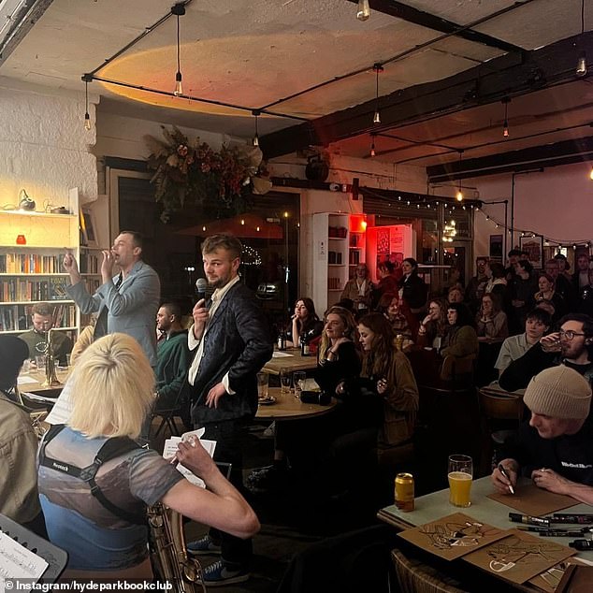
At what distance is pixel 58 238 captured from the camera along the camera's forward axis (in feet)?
6.82

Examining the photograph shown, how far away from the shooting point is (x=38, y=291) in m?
1.85

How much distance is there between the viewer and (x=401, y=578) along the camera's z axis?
1.33 meters

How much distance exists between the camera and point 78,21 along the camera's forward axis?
3.35 m

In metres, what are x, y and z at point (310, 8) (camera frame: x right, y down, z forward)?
(0.08, -1.64, 3.21)

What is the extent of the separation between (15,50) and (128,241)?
112 inches

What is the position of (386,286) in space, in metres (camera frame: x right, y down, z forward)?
(1.15, -0.12, 7.13)

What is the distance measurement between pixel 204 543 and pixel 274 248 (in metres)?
3.44

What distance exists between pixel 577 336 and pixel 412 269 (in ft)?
14.1

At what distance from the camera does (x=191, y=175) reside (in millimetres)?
3807

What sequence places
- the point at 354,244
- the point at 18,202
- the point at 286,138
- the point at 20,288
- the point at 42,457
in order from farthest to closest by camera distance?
the point at 354,244, the point at 286,138, the point at 18,202, the point at 20,288, the point at 42,457

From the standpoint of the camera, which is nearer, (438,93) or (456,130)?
(438,93)

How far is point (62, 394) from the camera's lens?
1251 mm

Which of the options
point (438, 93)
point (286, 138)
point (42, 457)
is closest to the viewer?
point (42, 457)

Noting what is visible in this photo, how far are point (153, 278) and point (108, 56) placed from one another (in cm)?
289

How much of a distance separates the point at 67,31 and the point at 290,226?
371cm

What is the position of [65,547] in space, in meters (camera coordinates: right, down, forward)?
(-0.49, 0.53, 1.18)

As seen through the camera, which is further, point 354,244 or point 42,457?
point 354,244

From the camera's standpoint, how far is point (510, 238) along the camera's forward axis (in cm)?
911

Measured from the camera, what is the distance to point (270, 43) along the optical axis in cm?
373

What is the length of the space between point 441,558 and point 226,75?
3.88 meters

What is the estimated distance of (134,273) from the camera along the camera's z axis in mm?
1606
